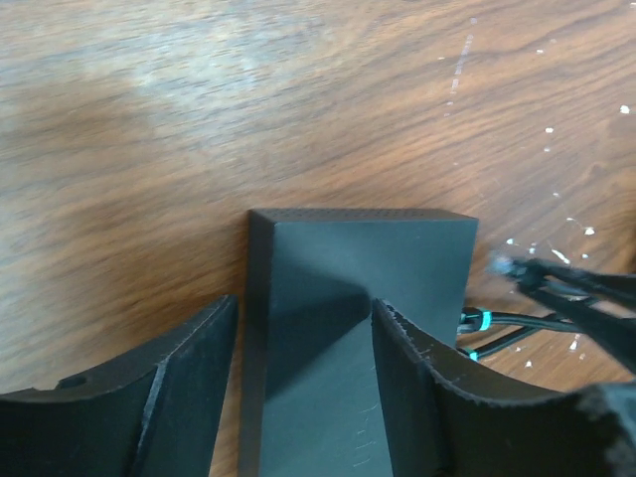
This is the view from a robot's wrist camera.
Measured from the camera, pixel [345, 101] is fifteen centimetres away.
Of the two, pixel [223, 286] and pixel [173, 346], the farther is pixel [223, 286].
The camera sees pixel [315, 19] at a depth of fourteen centimetres.
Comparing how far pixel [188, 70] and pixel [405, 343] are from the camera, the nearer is pixel [405, 343].
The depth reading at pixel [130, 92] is twelve centimetres.
